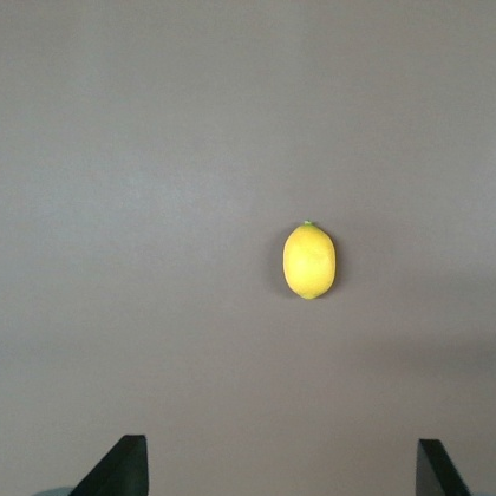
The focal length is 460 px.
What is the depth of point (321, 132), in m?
0.567
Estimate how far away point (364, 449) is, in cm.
60.8
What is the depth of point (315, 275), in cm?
53.1
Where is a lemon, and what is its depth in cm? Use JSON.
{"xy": [310, 248], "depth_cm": 52.7}
